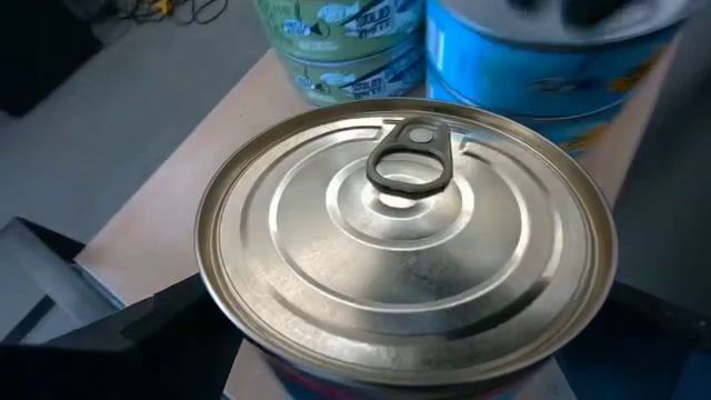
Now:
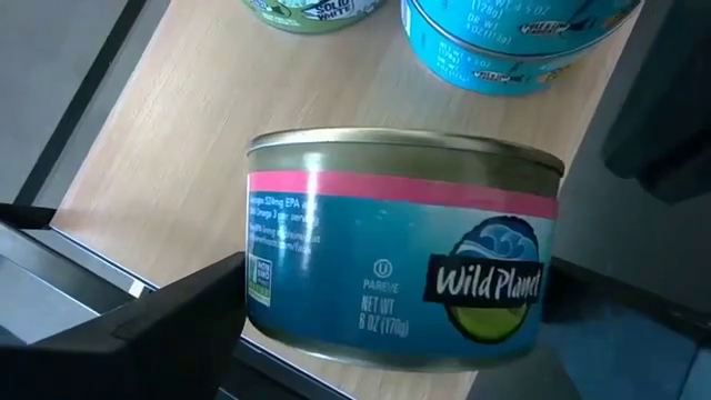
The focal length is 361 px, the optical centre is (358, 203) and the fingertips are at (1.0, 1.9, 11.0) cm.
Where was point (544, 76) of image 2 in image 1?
[565, 142]
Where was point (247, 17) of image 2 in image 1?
[293, 98]
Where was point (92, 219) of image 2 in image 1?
[114, 255]
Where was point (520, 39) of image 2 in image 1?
[531, 98]
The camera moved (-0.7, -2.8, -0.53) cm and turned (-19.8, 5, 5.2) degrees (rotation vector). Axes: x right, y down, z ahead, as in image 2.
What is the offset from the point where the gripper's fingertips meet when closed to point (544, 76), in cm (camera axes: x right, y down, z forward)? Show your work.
Same point in image 1: (565, 142)
Lens distortion: small
With the camera's turn undone = (565, 142) rotated by (19.8, -5, -5.2) degrees = (537, -14)
Parallax in y = -14 - 76 = -90 px
Pixels from centre = -14 - 203 = -217 px
Depth = (focal length * move down - pixels from centre * move ahead) / parallax = (361 * (-2.8) - (-217) * (-0.53)) / (-90) = (-1010.8 - 115.01) / (-90) = -1125.81 / (-90) = 12.5 cm
Right of the camera = (x - centre x) * depth / focal length = (544 - 358) * 12.5 / 361 = 6.4 cm
Down from the camera = (y - centre y) * depth / focal length = (76 - 203) * 12.5 / 361 = -4.4 cm
From the fingertips = (right, down, depth) - fingertips = (6.4, -4.4, 12.5) - (1.0, 1.9, 11.0) = (5.4, -6.3, 1.5) cm
Would the fingertips close on that exact spot? no
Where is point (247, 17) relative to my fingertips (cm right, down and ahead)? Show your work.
Same point in image 1: (293, 98)
Lens distortion: small
With the camera's turn undone = (293, 98) rotated by (19.8, -5, -5.2) degrees = (226, -54)
Parallax in y = -54 - 17 = -71 px
Pixels from centre = -54 - 203 = -257 px
Depth = (focal length * move down - pixels from centre * move ahead) / parallax = (361 * (-2.8) - (-257) * (-0.53)) / (-71) = (-1010.8 - 136.21) / (-71) = -1147.01 / (-71) = 16.2 cm
Right of the camera ~ -5.1 cm
Down from the camera ~ -8.5 cm
From the fingertips = (right, down, depth) - fingertips = (-5.1, -8.5, 16.2) - (1.0, 1.9, 11.0) = (-6.1, -10.4, 5.2) cm
Would the fingertips close on that exact spot? no
